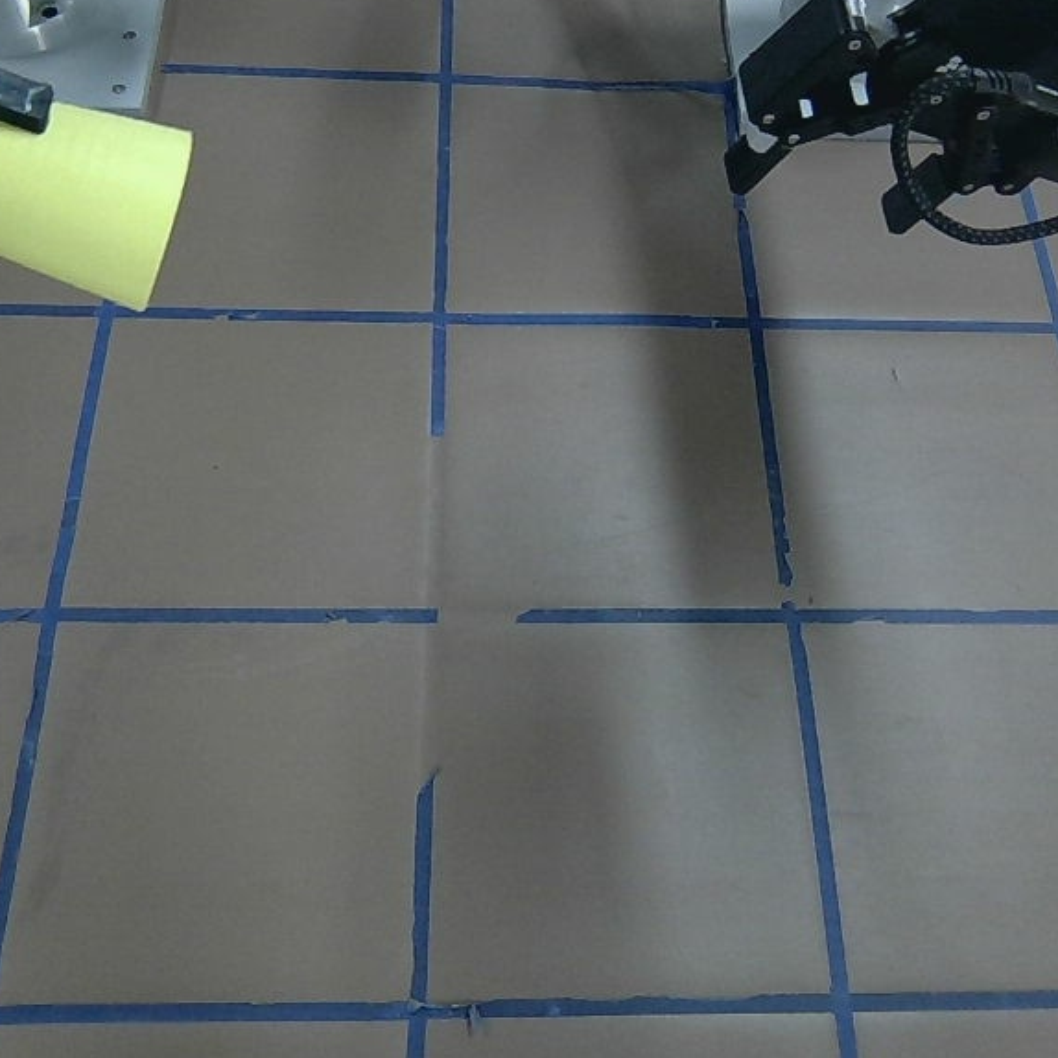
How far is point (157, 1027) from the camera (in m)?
0.720
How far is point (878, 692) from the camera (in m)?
0.840
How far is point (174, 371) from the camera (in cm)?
93.7
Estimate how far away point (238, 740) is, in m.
0.804
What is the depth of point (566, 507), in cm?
89.8
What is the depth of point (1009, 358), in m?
0.979
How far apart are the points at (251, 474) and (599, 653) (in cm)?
27.3
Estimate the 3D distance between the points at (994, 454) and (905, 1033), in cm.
40.2
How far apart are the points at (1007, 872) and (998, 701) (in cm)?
10.9
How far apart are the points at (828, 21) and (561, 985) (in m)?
0.552
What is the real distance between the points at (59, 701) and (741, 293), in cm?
56.6
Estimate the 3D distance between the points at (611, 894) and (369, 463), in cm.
33.1
